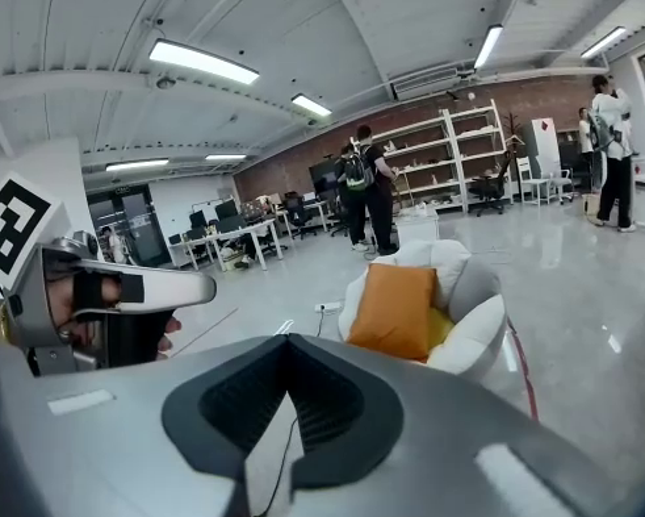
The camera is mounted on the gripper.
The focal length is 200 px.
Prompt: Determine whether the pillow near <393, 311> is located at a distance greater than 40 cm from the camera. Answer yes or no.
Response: yes

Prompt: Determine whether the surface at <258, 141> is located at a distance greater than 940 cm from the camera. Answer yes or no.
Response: no

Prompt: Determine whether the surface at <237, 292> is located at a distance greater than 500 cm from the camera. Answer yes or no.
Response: no

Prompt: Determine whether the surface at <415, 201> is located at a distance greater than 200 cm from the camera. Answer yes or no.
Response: yes

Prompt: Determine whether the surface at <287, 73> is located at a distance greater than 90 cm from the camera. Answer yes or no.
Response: yes

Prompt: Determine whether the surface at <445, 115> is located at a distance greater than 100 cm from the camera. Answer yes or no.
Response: yes

